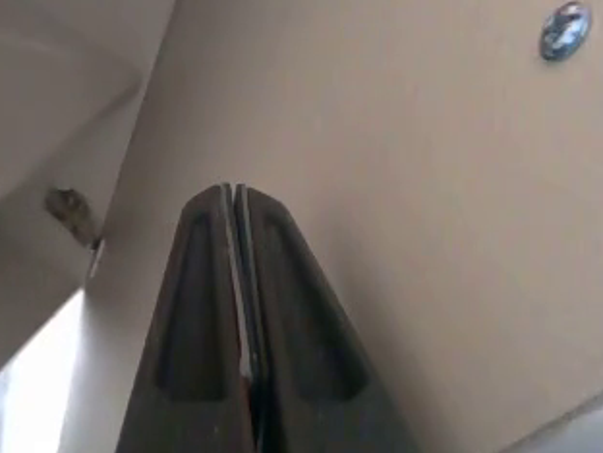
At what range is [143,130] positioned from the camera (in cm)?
46.6

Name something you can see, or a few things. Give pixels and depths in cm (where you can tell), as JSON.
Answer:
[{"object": "tan panel", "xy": [480, 215]}, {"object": "screw", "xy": [563, 28]}, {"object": "small metal fitting", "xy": [72, 215], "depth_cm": 57.3}]

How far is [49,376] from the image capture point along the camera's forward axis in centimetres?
66.7

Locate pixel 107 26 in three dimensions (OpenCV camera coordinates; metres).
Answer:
(-0.146, -0.151, 0.461)

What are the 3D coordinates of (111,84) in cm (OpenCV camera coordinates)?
(-14.2, -10.6, 45.5)

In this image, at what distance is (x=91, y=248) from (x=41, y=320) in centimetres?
9.2

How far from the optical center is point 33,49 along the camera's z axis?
43.9cm

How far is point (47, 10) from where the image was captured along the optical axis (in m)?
0.47

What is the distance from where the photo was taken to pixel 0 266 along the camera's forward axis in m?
0.62

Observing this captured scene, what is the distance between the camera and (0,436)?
62.0 cm

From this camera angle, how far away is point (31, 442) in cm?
63.3

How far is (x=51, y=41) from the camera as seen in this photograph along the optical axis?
45.3 centimetres
